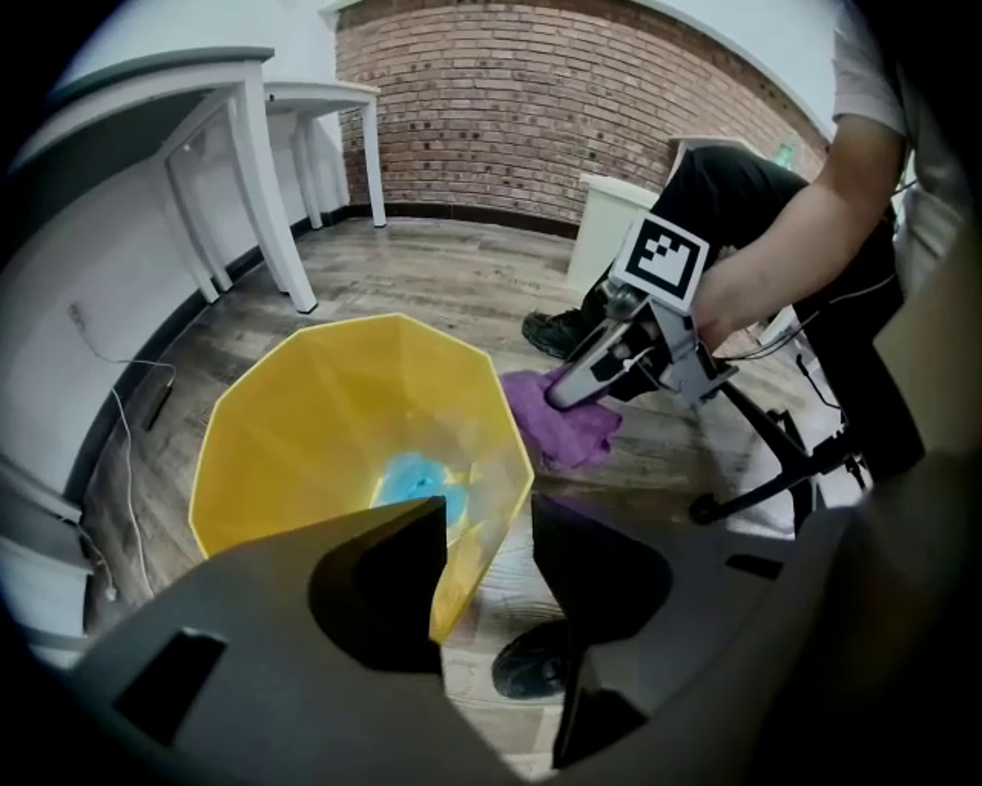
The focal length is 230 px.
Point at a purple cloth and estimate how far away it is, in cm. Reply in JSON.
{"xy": [571, 438], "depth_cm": 20.8}
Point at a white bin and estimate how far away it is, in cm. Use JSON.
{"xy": [616, 203], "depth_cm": 55.5}
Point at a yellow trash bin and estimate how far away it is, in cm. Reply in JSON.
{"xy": [301, 441], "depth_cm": 14.7}
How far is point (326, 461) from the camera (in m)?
0.160
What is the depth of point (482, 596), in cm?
27.4
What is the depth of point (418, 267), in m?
0.822
